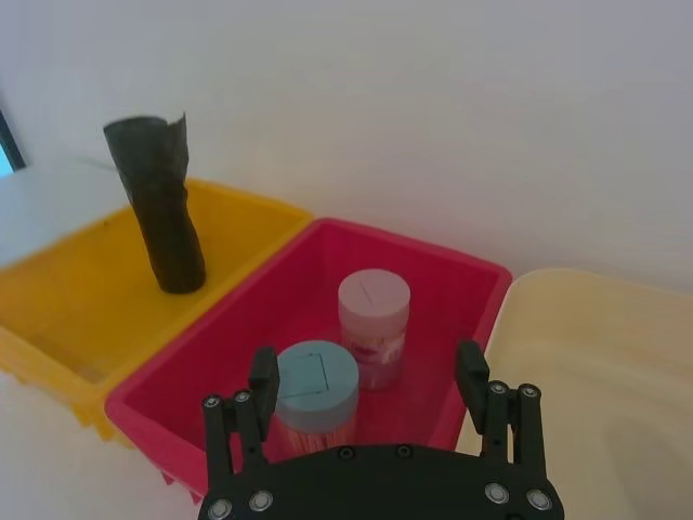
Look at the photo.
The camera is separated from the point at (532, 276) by 32.4 centimetres.
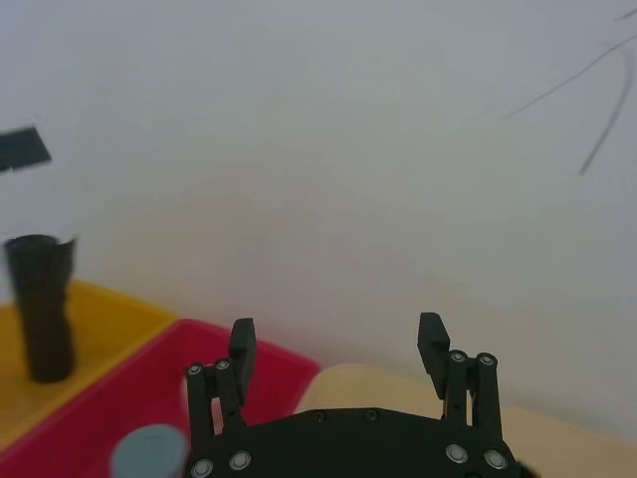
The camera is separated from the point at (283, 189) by 46.2 centimetres.
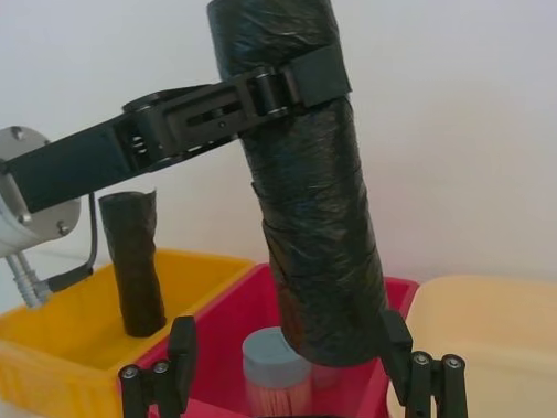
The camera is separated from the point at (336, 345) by 18.9 centimetres.
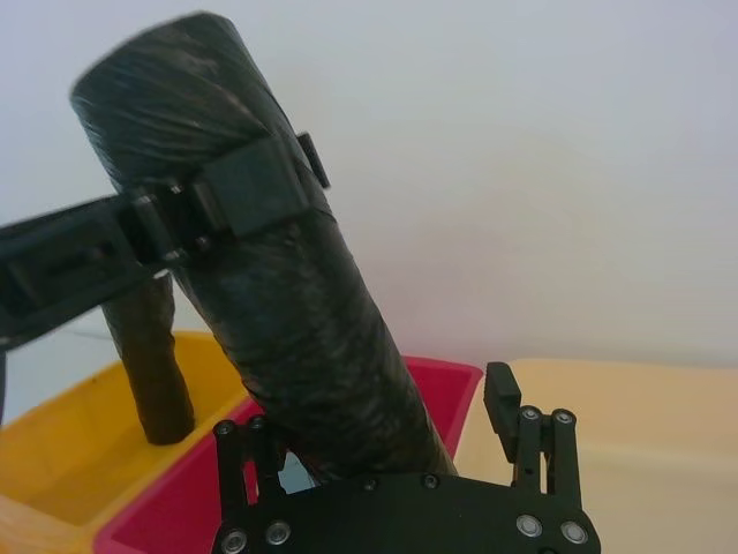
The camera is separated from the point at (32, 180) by 63.6 centimetres.
